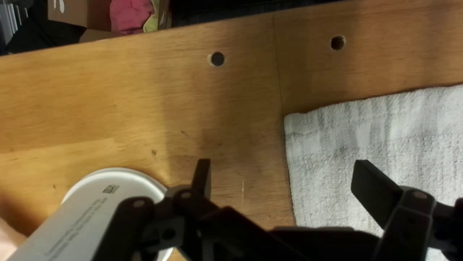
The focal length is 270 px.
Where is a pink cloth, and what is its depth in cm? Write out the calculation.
Location: (131, 12)
Edges: (110, 17), (149, 17)
Apparent span = 149 - 110 = 39 px
Actual span ≈ 14.6 cm
Depth = focal length × actual span / apparent span = 270 × 14.6 / 39 = 101.1 cm
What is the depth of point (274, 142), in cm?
19.7
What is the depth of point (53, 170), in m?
0.210
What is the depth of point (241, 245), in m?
0.080
